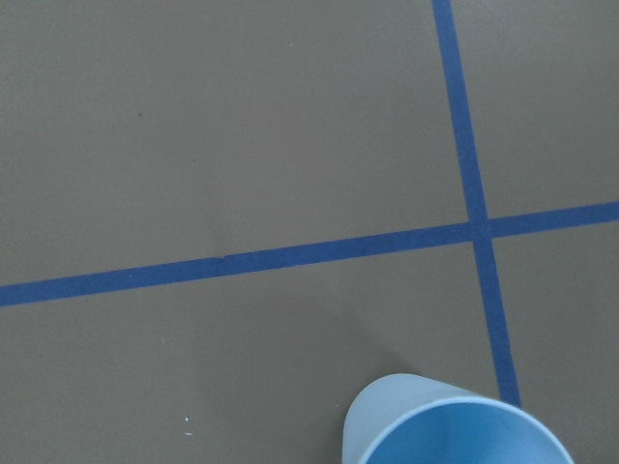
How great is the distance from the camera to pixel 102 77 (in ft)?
0.763

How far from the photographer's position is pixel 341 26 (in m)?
0.240

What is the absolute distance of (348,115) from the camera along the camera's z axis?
0.236 metres

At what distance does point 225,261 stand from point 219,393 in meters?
0.066

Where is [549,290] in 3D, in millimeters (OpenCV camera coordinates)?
(125, 29, 233)

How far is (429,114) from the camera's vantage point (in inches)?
9.35

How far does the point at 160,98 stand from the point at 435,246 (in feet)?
0.533

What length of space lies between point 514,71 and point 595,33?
0.171ft

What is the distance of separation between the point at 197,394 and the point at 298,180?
11.9 centimetres

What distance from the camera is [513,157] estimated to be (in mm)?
237

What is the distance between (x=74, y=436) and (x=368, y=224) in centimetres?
17.9

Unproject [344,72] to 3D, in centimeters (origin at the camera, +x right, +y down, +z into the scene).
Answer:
(1.9, -8.5, 23.8)

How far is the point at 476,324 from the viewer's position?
23.0 cm

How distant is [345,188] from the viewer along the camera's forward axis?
0.764 feet

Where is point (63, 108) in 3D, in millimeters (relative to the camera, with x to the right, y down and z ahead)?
(-127, -64, 231)

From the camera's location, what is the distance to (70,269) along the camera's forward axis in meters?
0.225

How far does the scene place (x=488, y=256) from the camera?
0.233 metres

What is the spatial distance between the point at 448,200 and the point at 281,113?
9.8 cm
